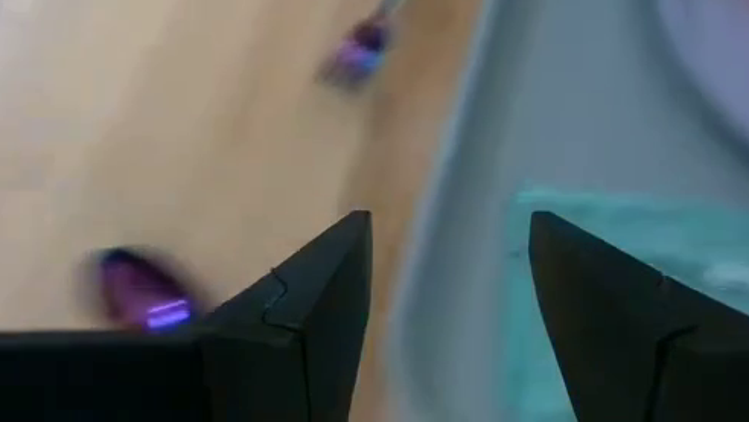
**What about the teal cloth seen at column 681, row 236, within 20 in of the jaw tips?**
yes

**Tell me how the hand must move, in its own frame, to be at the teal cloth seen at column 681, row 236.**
right 5.7 in, then down 3.5 in, then forward 6.1 in

